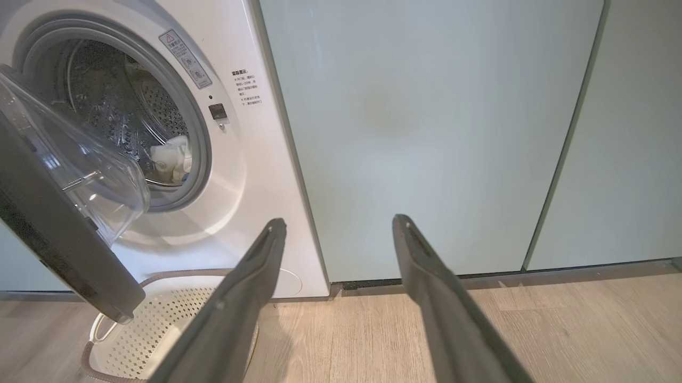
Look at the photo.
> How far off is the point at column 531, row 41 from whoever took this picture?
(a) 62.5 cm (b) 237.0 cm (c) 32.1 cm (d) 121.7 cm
(c) 32.1 cm
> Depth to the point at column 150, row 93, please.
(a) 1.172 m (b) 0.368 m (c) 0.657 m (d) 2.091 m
(c) 0.657 m
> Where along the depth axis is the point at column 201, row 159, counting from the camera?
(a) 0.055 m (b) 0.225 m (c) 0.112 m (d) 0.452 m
(d) 0.452 m
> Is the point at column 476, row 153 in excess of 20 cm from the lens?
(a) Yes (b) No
(a) Yes
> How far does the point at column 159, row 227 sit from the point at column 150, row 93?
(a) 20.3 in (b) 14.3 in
(b) 14.3 in
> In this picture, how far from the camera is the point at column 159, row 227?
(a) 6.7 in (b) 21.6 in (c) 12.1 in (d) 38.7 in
(b) 21.6 in
